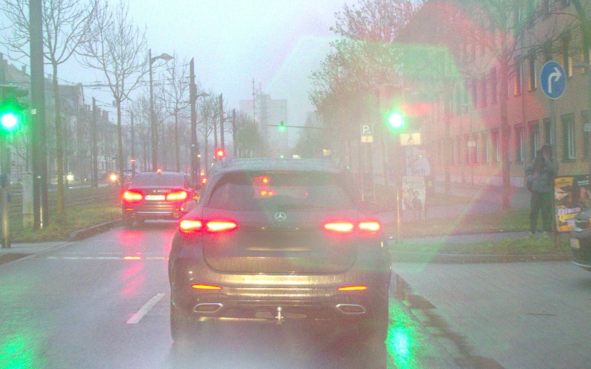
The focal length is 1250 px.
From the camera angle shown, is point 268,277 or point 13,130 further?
point 13,130

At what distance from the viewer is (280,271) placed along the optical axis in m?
9.69

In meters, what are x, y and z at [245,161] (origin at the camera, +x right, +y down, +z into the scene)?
(-0.39, -0.18, 9.71)

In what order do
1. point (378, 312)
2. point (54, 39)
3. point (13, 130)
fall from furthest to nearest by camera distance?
1. point (54, 39)
2. point (13, 130)
3. point (378, 312)

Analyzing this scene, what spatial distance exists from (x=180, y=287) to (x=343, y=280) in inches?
49.4

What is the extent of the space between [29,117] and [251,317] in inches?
635

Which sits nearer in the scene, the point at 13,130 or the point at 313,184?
the point at 313,184

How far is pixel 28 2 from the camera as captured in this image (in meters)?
33.3

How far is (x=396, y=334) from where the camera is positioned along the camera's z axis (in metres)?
9.63

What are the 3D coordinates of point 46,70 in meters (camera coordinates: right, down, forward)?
(-5.66, -2.58, 28.44)

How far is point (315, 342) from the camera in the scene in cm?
965

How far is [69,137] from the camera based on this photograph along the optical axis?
33.4m

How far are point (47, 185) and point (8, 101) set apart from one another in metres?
4.02

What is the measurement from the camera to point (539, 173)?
19.5 meters

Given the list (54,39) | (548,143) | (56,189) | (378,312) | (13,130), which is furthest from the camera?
(54,39)

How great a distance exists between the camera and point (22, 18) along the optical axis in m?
33.7

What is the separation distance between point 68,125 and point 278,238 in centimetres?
2452

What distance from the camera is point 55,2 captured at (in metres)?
33.0

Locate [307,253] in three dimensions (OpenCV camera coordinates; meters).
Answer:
(0.09, 0.54, 9.72)

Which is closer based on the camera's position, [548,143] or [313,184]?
[313,184]

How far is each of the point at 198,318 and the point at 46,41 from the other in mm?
19814

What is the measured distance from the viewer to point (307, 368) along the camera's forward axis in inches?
379

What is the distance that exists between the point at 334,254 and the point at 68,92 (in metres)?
25.0
